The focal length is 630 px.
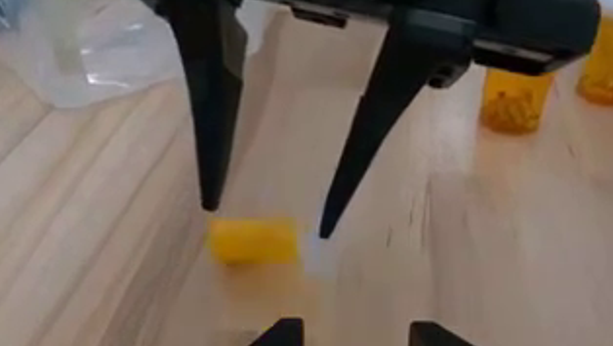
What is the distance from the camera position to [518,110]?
410 mm

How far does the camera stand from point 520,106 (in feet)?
1.339

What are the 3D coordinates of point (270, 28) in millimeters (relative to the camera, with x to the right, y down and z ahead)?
(-32, -125, 575)

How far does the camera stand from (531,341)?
0.269m

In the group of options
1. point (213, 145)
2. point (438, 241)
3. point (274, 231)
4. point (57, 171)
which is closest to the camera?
point (213, 145)

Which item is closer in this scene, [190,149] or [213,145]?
[213,145]

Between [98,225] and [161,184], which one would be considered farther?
[161,184]

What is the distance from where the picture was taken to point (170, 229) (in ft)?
1.101

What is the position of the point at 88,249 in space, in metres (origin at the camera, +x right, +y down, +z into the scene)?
(-0.112, 0.039, 0.323)

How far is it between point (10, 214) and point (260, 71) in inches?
8.78

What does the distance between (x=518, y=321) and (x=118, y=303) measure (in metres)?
0.184

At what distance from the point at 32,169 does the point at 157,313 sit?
155 mm

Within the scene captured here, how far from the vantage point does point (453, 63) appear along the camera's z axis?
0.691ft

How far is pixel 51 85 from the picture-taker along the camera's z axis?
0.438 meters

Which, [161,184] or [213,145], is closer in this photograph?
[213,145]

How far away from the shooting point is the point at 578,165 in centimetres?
38.9

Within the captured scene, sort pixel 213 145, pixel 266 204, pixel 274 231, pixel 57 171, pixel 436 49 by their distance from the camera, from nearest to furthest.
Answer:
pixel 436 49
pixel 213 145
pixel 274 231
pixel 266 204
pixel 57 171

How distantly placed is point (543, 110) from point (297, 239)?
221mm

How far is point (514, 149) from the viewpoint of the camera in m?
0.404

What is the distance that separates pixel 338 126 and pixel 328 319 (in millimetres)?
177

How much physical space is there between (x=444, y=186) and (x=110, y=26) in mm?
250

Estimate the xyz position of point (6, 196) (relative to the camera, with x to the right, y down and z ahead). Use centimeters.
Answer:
(-17.1, 1.4, 36.1)

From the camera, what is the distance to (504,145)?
1.334 feet
